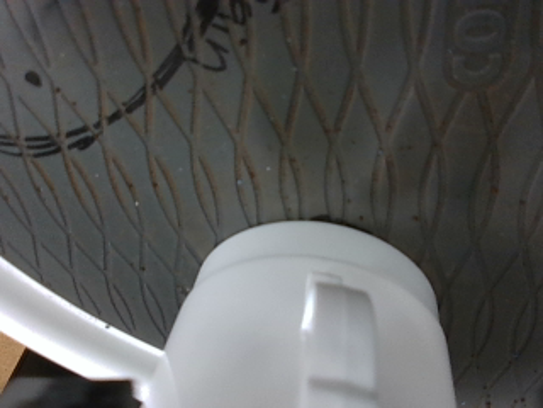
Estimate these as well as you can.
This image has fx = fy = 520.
Work out how far the spot at (60, 165) is from the camera's viewpoint.
119 mm
how far away is the spot at (60, 165) from the spot at (202, 136)
36 mm
Roughly how far is the spot at (226, 104) from the spot at (80, 36) in the actual scene?
29 mm
The spot at (226, 104) — depth?
101 mm
From where the camera sits, does the spot at (481, 31) lie nearer than the spot at (202, 136)?
yep
